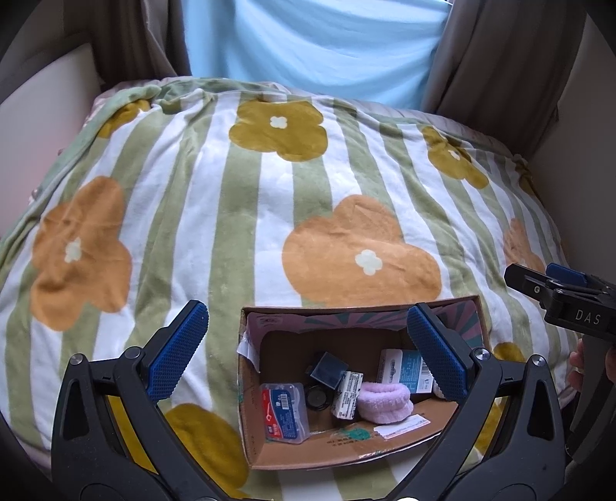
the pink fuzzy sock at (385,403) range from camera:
23 cm.
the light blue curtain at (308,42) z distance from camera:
76 cm.
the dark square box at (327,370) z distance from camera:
27 cm.
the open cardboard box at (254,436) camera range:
18 cm.
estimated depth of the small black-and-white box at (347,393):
25 cm.
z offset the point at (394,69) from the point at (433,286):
44 cm.
